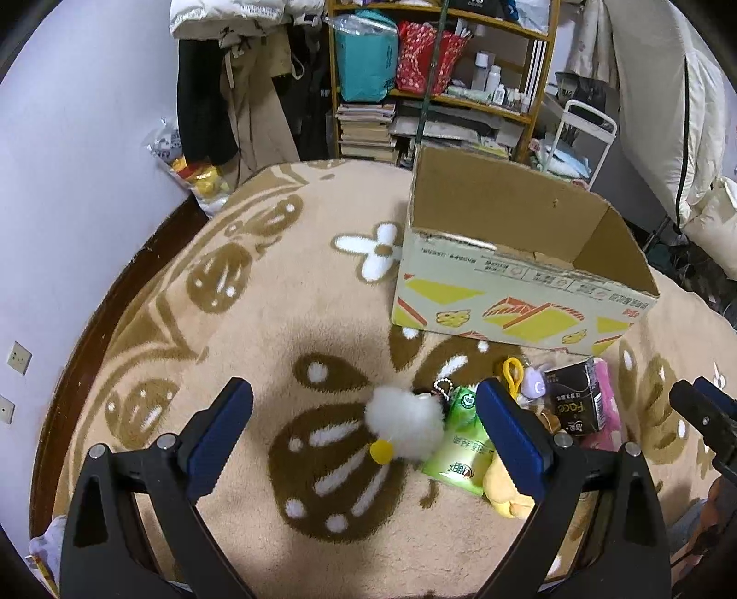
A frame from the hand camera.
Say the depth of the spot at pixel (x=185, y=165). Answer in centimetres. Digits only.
74.9

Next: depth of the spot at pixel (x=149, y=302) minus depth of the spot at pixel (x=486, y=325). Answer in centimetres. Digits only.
4.9

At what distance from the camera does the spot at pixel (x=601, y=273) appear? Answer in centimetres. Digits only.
24.4

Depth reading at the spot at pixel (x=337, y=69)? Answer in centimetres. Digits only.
68.5

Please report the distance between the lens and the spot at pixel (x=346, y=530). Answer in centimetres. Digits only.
16.4

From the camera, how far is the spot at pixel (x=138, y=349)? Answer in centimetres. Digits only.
24.8

